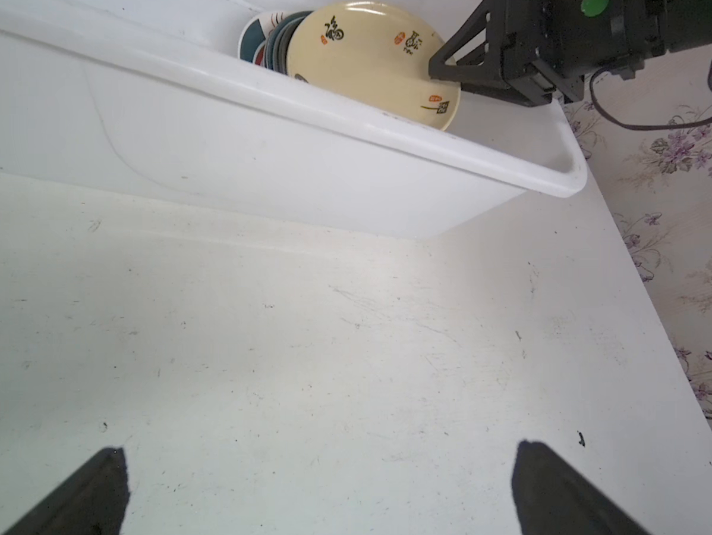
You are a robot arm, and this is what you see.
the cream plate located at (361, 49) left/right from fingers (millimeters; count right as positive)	32
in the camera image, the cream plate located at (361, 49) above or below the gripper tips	above
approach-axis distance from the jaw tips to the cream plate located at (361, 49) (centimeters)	33
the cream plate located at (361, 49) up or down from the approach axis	up
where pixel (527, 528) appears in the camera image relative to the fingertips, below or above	below
